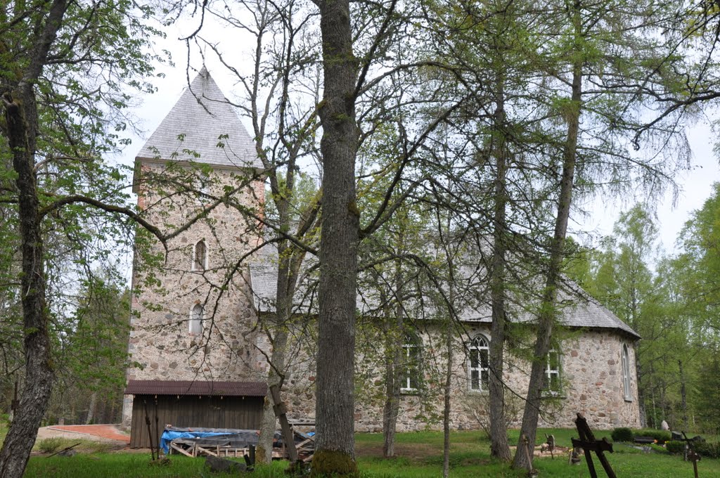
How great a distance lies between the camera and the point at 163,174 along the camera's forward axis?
9.16m

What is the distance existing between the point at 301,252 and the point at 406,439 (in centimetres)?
1010

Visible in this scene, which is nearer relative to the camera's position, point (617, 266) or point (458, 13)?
point (458, 13)

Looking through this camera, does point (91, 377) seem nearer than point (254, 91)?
Yes

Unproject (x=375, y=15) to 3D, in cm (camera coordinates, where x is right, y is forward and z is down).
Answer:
(19, 768, -263)

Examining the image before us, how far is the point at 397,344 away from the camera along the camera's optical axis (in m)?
13.3

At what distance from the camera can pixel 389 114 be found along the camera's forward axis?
8516 mm

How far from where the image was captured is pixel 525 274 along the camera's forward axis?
33.5 ft

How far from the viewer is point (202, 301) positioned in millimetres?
22547

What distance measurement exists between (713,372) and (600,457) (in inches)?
778

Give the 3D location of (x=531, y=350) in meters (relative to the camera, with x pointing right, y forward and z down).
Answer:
(4.09, 15.47, 2.65)

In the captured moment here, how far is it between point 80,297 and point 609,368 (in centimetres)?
1978

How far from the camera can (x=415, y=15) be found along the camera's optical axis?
7.54m

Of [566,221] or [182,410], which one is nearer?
[566,221]

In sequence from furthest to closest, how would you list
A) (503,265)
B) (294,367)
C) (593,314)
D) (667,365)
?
(667,365), (593,314), (294,367), (503,265)

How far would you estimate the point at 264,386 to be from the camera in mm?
20109

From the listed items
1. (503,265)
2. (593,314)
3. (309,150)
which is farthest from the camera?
(593,314)

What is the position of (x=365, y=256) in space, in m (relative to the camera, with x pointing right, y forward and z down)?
(0.07, 9.11, 0.24)

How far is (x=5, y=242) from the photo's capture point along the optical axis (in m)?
11.3

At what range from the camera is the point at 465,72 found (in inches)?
349

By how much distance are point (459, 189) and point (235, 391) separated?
13.3 m

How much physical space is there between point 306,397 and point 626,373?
512 inches

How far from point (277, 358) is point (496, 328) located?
5573 millimetres
